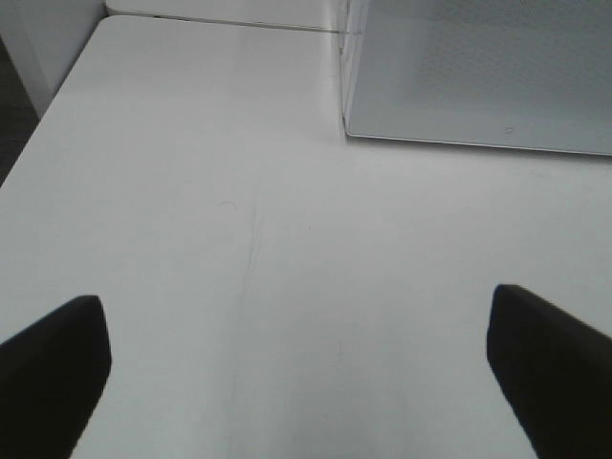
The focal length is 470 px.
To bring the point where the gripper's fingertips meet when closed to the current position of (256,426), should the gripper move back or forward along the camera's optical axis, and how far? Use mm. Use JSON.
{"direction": "forward", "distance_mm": 207}

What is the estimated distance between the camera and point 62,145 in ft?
1.616

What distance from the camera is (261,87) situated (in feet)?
1.884

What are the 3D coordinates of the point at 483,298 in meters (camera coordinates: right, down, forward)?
(0.152, 0.076, 0.402)

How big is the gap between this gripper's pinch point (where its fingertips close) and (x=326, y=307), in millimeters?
272

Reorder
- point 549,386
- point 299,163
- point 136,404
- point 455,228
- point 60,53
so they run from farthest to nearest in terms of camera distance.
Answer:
point 60,53
point 299,163
point 455,228
point 136,404
point 549,386

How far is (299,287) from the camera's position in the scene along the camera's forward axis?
1.310ft

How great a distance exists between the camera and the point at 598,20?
398 millimetres

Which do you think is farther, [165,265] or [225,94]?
[225,94]

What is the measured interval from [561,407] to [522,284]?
13.72 inches

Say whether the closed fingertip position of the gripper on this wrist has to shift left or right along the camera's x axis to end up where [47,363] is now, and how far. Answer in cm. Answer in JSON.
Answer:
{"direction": "left", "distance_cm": 5.1}

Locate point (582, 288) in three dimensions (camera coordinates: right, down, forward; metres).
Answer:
(0.242, 0.069, 0.413)

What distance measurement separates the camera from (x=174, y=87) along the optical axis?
56.5 centimetres

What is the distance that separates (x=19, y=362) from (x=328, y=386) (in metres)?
0.289

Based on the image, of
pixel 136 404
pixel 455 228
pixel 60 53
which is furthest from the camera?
pixel 60 53

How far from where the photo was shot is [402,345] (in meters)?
0.371

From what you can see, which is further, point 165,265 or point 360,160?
point 360,160

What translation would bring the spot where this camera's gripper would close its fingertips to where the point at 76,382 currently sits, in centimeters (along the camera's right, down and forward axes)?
(-5.0, 0.6, -1.6)

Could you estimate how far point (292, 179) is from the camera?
48.0 centimetres

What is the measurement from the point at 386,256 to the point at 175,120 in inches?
11.03

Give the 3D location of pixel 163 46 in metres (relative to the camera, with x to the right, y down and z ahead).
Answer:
(-0.182, -0.211, 0.619)

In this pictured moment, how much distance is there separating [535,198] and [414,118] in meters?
0.145

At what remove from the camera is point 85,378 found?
10.8 cm

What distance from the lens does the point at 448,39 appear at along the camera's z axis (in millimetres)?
415

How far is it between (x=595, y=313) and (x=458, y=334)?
122 millimetres

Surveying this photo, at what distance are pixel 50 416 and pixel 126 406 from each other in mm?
266

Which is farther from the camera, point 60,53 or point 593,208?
point 60,53
